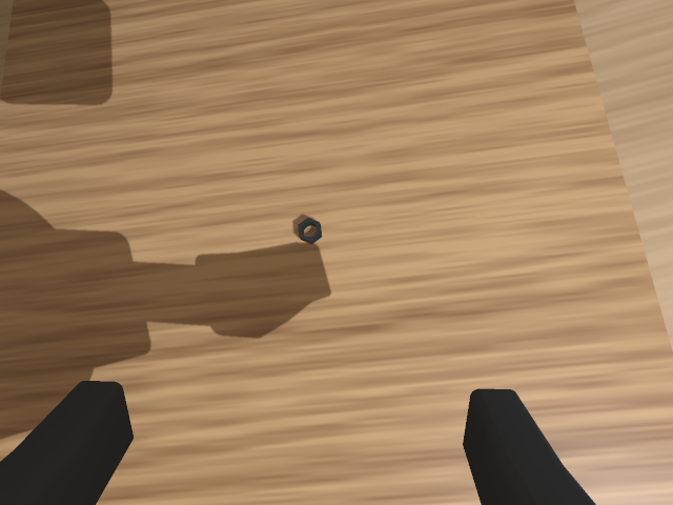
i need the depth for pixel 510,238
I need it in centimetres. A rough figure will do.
Approximately 19 cm.
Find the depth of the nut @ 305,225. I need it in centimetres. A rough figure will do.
Approximately 20 cm.
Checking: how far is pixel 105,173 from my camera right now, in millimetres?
Approximately 223 mm.
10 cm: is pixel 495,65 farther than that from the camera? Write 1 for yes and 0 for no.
1
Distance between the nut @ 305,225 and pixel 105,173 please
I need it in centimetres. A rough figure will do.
Approximately 11 cm.
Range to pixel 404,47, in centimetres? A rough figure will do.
Approximately 22 cm.
